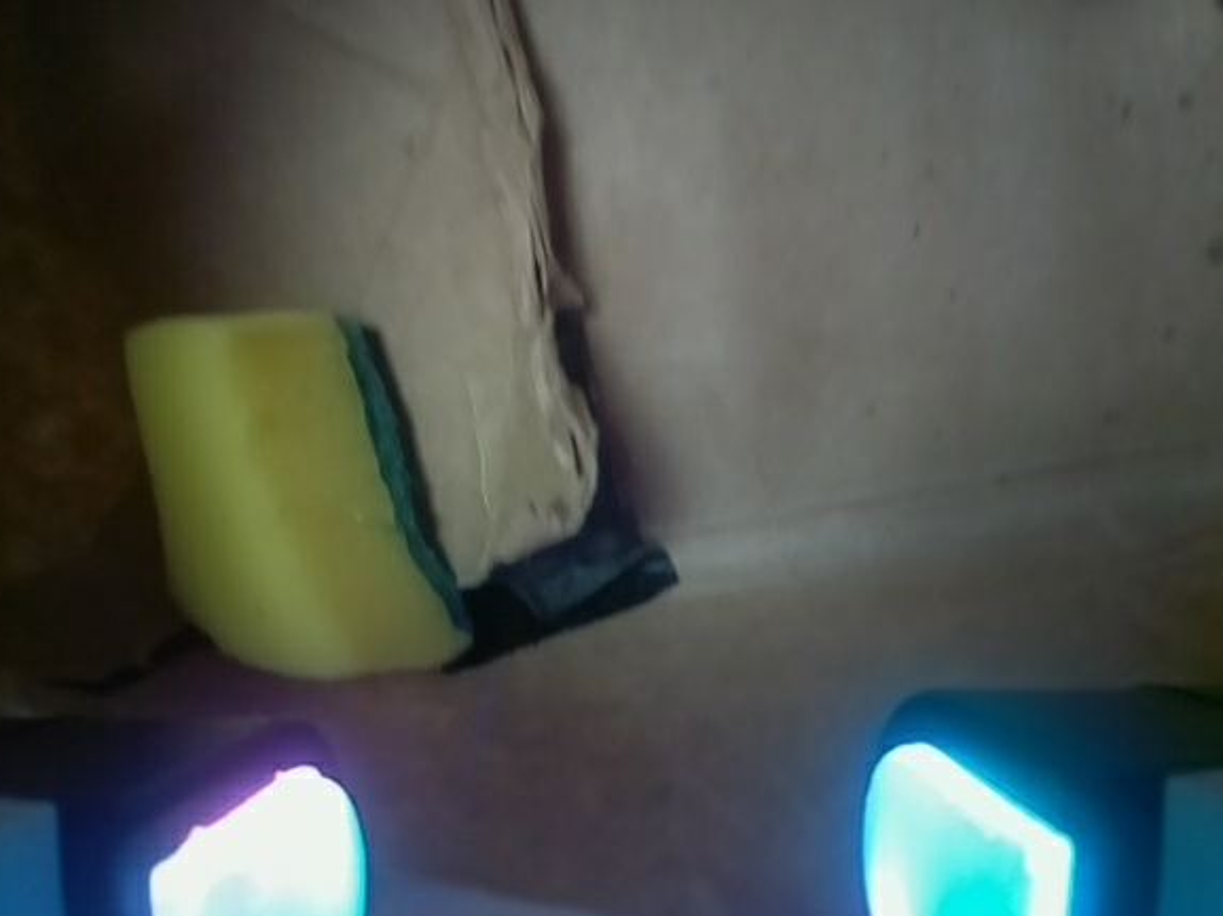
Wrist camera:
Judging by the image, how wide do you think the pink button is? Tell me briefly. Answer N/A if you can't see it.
N/A

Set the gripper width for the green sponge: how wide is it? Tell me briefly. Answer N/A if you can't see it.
The real width of the green sponge is roughly 4.2 centimeters.

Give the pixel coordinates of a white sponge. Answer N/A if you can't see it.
N/A

